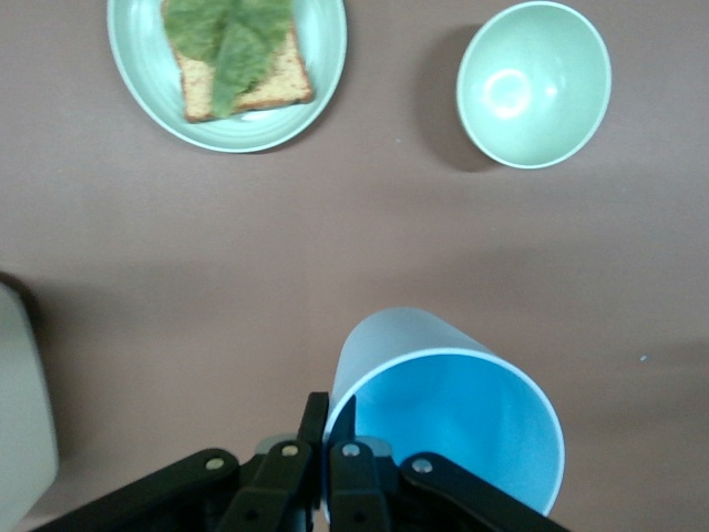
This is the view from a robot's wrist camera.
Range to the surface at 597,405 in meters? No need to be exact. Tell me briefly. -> The surface at 597,405 sits about 0.51 m away.
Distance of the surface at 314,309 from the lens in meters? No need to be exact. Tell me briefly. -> I'd estimate 0.45 m.
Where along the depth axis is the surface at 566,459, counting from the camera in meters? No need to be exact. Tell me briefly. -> 0.52 m or so.
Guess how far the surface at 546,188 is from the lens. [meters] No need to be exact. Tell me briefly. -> Its depth is about 0.44 m.
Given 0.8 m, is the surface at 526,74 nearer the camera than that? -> Yes.
